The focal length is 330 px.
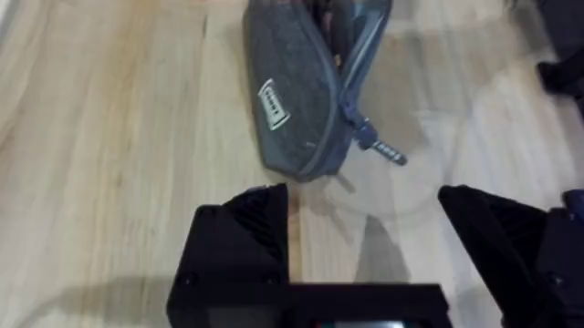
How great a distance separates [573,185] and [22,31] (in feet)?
1.847

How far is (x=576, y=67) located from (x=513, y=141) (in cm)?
12.7

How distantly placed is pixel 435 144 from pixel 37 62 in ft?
1.230

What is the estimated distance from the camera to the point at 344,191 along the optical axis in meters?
0.300

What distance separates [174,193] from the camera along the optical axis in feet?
0.878

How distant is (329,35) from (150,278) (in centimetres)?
25.2

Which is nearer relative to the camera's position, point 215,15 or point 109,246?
point 109,246

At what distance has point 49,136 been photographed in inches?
10.34

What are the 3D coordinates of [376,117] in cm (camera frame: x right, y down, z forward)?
(8.9, -5.1, 33.8)

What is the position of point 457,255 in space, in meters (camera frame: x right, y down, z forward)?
(0.152, 0.080, 0.301)

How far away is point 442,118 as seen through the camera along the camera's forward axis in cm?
35.6

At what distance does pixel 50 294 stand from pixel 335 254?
20.8 cm

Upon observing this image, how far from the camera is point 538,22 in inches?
18.07

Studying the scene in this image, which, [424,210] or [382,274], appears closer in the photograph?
[382,274]

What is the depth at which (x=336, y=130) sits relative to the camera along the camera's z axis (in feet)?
0.771

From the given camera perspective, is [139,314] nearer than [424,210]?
Yes

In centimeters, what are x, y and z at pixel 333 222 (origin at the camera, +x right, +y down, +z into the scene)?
(3.8, 4.8, 28.7)

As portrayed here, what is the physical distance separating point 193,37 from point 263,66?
8.6cm

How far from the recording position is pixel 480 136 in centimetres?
35.9

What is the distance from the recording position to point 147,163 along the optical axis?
271 millimetres

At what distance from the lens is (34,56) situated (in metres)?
0.284

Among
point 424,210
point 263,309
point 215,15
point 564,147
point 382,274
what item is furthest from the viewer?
point 564,147

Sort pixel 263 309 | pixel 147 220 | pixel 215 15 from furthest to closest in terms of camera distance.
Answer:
pixel 215 15
pixel 147 220
pixel 263 309
